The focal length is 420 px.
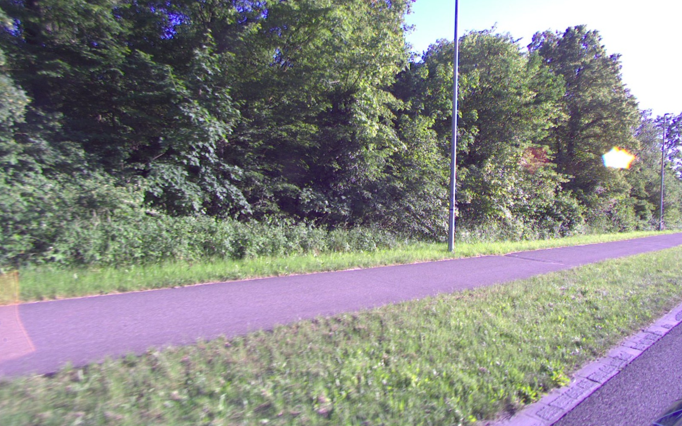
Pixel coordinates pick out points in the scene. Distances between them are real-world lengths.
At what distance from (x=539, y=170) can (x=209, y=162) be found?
1962 centimetres

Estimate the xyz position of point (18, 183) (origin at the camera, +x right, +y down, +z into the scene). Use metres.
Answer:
(-6.23, -0.55, 7.91)

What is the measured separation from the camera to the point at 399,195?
14.8 m

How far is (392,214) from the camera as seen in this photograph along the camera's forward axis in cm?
1307

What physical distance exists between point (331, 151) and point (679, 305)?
9.07 metres

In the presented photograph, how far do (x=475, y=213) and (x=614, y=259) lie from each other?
5.13m

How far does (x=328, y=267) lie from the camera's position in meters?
9.52

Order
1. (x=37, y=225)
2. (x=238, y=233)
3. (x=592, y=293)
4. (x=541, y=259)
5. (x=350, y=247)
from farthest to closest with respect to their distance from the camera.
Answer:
(x=541, y=259) > (x=350, y=247) > (x=238, y=233) > (x=592, y=293) > (x=37, y=225)

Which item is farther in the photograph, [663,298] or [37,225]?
[663,298]

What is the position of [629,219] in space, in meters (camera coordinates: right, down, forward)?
(21.01, 0.46, 31.42)

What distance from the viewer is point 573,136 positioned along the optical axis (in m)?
29.6

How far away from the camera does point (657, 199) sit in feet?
130

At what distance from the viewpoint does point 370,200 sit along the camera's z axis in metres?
13.1

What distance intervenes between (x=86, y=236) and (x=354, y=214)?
7.98 metres

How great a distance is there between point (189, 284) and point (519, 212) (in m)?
17.9

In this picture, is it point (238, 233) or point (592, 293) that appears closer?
point (592, 293)

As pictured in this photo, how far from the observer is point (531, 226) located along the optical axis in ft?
70.4

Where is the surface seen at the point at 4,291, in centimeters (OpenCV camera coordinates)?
(-476, 107, 579)

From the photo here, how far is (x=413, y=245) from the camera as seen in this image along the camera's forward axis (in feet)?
45.0

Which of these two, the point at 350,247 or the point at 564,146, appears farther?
the point at 564,146

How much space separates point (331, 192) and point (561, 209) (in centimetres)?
1521

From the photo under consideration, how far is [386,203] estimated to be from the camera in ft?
45.1

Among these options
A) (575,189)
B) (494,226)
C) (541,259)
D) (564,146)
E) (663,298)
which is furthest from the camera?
(564,146)
